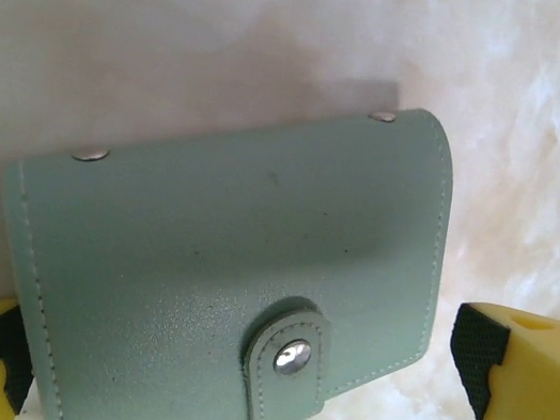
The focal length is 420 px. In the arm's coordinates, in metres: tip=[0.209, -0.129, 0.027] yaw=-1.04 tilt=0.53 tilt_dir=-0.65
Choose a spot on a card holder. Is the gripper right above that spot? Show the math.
Card holder: pixel (231, 239)
Spot straight below the gripper: (247, 320)
Gap right in the picture ≈ -0.005 m
Gap up in the picture ≈ 0.021 m
Picture right, in the arm's axes = (cos(yaw), sin(yaw)) = (cos(-1.04), sin(-1.04)) = (0.506, -0.862)
Picture up, in the arm's axes = (-sin(yaw), cos(yaw)) = (0.862, 0.506)
Move = gap right * picture right + gap up * picture up = -0.005 * (0.506, -0.862) + 0.021 * (0.862, 0.506) = (0.016, 0.015) m
New position = tip + move = (0.209, -0.129) + (0.016, 0.015) = (0.225, -0.114) m
Length of the move = sqrt(0.016^2 + 0.015^2) = 0.022 m
Lined up (within 0.02 m)? 0.022 >= 0.02, so no
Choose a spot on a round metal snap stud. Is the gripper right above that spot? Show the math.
Round metal snap stud: pixel (293, 357)
Spot straight below the gripper: (247, 320)
Gap right in the picture ≈ 0.010 m
Gap up in the picture ≈ -0.011 m
Picture right, in the arm's axes = (cos(yaw), sin(yaw)) = (cos(-1.04), sin(-1.04)) = (0.506, -0.862)
Picture up, in the arm's axes = (-sin(yaw), cos(yaw)) = (0.862, 0.506)
Move = gap right * picture right + gap up * picture up = 0.010 * (0.506, -0.862) + (-0.011) * (0.862, 0.506) = (-0.004, -0.014) m
New position = tip + move = (0.209, -0.129) + (-0.004, -0.014) = (0.205, -0.143) m
Length of the move = sqrt((-0.004)^2 + (-0.014)^2) = 0.015 m
Lined up (within 0.02 m)? 0.015 < 0.02, so yes
